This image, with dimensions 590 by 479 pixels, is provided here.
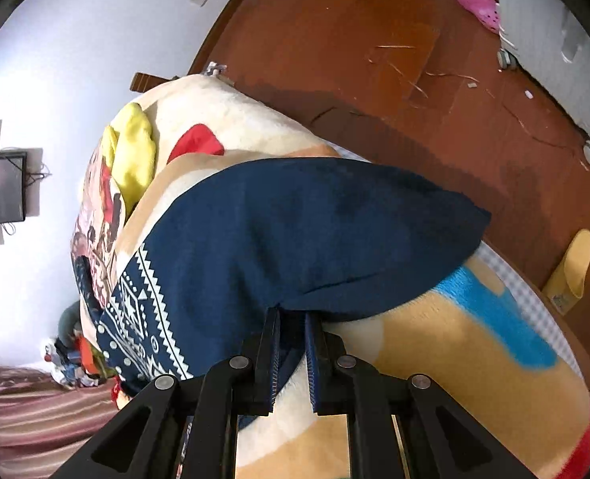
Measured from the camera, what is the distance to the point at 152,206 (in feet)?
0.523

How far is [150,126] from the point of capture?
0.961 feet

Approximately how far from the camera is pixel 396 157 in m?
0.576

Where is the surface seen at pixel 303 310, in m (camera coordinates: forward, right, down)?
(0.108, 0.004, 0.032)

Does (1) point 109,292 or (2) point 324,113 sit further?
(2) point 324,113

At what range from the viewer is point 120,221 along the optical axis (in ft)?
0.857

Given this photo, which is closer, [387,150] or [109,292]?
[109,292]

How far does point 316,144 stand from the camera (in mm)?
218

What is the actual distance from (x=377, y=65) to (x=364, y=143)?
268mm

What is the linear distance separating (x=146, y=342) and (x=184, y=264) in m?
0.070

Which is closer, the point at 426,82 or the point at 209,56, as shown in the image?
the point at 426,82

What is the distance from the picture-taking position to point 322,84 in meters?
0.690

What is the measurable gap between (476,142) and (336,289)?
0.599 meters

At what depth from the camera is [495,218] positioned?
1.415 ft

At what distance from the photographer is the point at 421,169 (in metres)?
0.538

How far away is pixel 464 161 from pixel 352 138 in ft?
1.045

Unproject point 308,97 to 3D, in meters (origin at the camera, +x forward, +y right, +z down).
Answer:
(0.727, 0.047, -0.480)

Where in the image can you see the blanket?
(469, 364)
